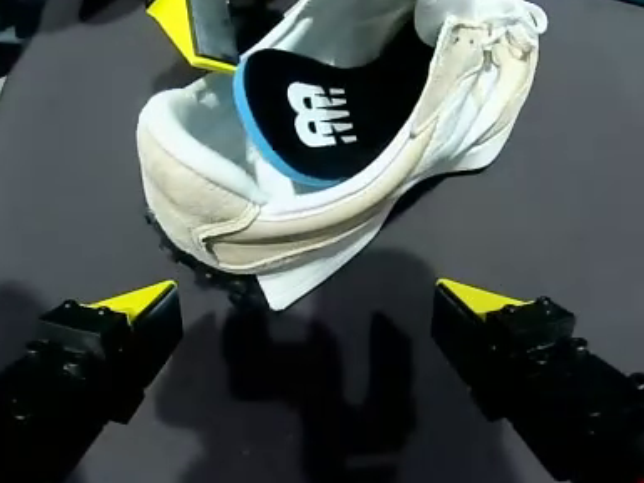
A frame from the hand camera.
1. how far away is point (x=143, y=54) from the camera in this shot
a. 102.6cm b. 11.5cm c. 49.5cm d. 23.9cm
d
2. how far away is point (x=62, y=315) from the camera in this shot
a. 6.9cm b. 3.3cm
a
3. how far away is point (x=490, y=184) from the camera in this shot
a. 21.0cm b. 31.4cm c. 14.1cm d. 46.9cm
a
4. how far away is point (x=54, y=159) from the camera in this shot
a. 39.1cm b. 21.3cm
b
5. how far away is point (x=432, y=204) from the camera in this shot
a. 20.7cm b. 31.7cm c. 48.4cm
a
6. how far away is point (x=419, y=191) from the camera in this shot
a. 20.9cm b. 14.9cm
a
